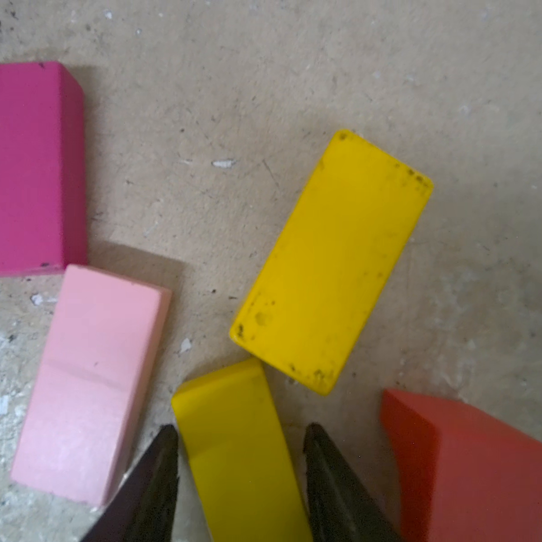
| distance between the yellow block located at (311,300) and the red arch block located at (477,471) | 5.5 centimeters |
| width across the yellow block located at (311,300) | 2.8 centimeters |
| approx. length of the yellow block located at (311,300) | 5.7 centimeters |
